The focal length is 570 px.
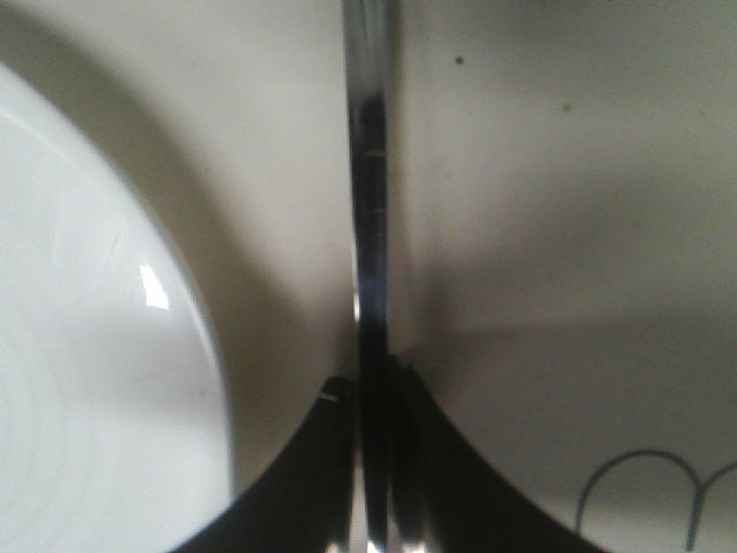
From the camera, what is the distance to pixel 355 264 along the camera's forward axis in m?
0.117

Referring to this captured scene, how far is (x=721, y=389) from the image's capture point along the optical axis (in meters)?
0.119

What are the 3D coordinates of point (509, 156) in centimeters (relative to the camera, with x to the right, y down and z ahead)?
(2.9, -2.1, 11.4)

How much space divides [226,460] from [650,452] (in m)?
0.091

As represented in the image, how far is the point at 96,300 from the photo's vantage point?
12.6cm

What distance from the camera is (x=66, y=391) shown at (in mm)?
132

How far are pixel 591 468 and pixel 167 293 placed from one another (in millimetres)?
98

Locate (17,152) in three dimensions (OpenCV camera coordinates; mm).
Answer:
(-72, -23, 118)

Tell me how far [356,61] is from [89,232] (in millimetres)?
66

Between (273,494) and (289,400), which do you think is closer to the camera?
(273,494)

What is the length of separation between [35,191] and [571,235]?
4.42 inches

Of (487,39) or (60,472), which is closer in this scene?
(487,39)

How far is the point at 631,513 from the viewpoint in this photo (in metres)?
0.126

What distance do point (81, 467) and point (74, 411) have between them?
1.4 cm

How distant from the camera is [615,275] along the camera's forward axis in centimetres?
11.6

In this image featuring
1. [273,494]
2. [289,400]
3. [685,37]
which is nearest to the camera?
[273,494]

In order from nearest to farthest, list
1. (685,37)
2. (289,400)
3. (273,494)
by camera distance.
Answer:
(273,494) < (685,37) < (289,400)

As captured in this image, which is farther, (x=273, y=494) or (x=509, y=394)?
(x=509, y=394)

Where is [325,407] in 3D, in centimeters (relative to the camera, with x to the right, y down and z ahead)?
(-0.7, 2.5, 9.7)

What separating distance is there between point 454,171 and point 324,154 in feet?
0.088

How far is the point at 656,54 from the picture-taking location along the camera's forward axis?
10.7cm

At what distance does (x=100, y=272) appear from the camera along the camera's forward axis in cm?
12.4

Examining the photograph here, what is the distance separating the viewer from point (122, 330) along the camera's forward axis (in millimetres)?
126
